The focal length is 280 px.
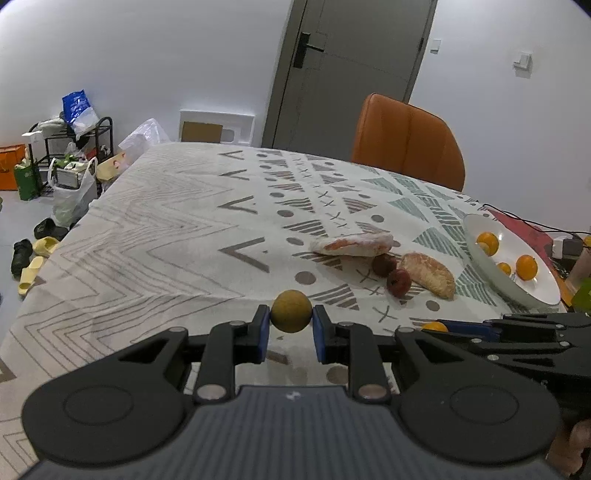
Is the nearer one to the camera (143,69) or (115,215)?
(115,215)

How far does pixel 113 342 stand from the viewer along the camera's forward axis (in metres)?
0.14

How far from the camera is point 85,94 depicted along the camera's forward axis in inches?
45.80

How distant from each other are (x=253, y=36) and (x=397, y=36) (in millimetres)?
891

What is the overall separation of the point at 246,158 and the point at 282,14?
1370 mm

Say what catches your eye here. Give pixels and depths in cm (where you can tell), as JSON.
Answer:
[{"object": "small orange fruit", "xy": [435, 327]}, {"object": "patterned tablecloth", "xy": [166, 229], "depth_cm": 24.0}, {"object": "white plate", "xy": [517, 292], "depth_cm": 24.3}, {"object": "dull yellow-green round fruit", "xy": [291, 311], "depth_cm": 13.8}]

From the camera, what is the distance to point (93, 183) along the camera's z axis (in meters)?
1.22

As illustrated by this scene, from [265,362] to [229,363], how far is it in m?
0.10

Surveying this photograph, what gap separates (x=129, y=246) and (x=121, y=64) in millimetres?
1673

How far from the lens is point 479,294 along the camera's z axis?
0.27 metres

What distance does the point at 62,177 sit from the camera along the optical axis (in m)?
1.09

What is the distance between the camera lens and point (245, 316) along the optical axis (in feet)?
0.62

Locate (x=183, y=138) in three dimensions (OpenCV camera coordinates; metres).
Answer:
(-0.655, -0.647, 1.466)

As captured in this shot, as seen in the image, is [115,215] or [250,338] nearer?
[250,338]

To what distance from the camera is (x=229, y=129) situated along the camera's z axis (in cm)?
151.8

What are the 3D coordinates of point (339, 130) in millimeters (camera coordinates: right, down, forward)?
(303, -740, 1633)

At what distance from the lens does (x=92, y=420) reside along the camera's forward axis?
39 mm

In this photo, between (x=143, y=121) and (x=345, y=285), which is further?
(x=143, y=121)
